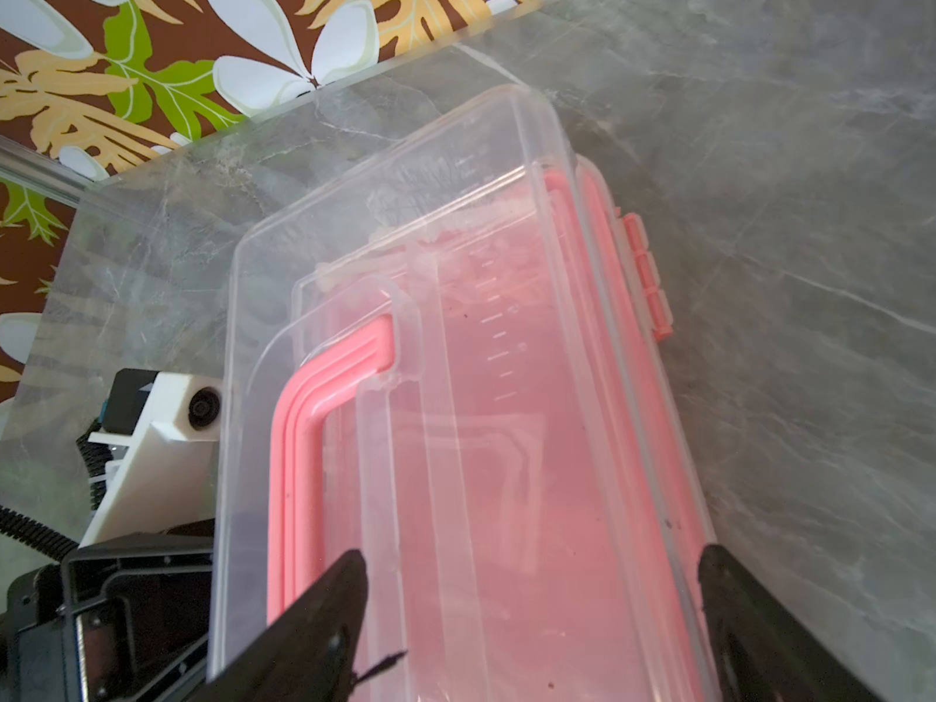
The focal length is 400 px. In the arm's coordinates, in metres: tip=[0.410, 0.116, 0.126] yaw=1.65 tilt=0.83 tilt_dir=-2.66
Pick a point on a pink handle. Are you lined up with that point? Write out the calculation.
Pink handle: at (324, 384)
Spot straight below the gripper: (616, 519)
Gap right in the image ≈ -0.069 m
Gap up in the image ≈ 0.049 m
Image right, in the arm's axes = (cos(yaw), sin(yaw)) = (cos(1.65), sin(1.65)) = (-0.079, 0.997)
Image up, in the arm's axes = (-sin(yaw), cos(yaw)) = (-0.997, -0.079)
Move = gap right · image right + gap up · image up = -0.069 · (-0.079, 0.997) + 0.049 · (-0.997, -0.079) = (-0.043, -0.073) m
Goal = tip + move = (0.410, 0.116) + (-0.043, -0.073) = (0.367, 0.043) m
Distance to move = √((-0.043)² + (-0.073)²) = 0.085 m
Lined up (within 0.02 m)? 0.085 ≥ 0.02, so no
